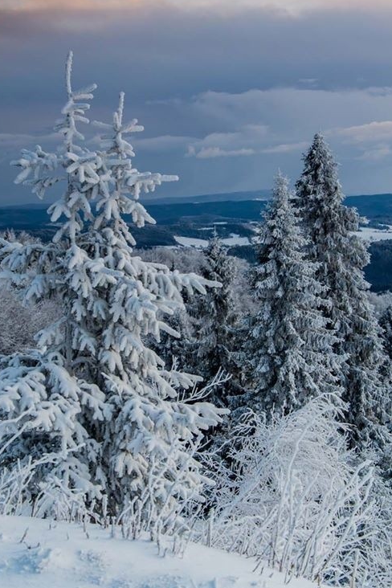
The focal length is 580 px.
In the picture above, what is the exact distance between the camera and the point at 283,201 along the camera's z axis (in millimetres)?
18959

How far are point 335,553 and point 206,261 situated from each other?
19.0 meters

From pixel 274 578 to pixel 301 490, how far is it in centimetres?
169

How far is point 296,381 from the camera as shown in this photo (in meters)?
18.7

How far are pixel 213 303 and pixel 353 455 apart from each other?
7.95 meters

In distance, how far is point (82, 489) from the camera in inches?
313

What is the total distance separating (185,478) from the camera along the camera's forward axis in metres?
8.85

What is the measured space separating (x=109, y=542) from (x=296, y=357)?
14.2 meters

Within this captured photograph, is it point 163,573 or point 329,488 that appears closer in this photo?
point 163,573

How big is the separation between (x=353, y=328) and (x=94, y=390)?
14020 mm

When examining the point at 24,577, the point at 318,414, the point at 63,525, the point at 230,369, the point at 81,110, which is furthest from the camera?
the point at 230,369

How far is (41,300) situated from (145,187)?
2607 millimetres

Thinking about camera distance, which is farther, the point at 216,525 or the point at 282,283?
the point at 282,283

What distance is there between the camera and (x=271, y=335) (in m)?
18.9

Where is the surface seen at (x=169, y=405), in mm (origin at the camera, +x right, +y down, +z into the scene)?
(-422, 1801, 9347)

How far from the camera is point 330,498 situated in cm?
761

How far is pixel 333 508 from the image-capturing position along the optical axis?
4.78 m

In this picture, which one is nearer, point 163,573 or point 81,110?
point 163,573

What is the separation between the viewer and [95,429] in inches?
373

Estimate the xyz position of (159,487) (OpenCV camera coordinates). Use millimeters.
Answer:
(-484, 2572, 7650)

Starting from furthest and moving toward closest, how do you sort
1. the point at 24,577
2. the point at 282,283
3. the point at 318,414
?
the point at 282,283
the point at 318,414
the point at 24,577

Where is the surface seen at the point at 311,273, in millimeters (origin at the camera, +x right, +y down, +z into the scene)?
(3776, -671, 18942)

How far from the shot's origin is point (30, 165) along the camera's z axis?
351 inches
